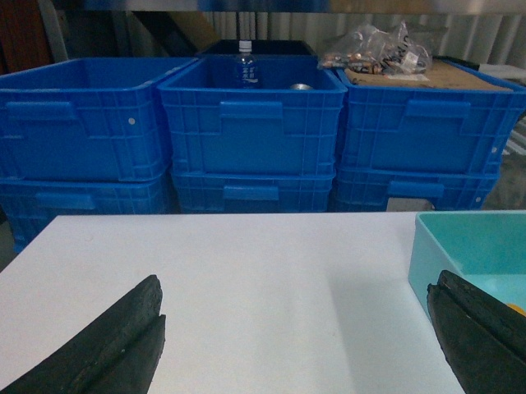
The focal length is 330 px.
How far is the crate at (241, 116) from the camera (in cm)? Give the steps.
True size: about 29.0 cm
Edge pixels: (168, 116), (338, 116)
Size in the image = 338 - 168 = 170 px
Depth = focal length * true size / size in the image = 330 * 29.0 / 170 = 56.3 cm
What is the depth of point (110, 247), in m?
0.516
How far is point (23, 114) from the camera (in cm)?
52.0
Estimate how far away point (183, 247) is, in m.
0.517
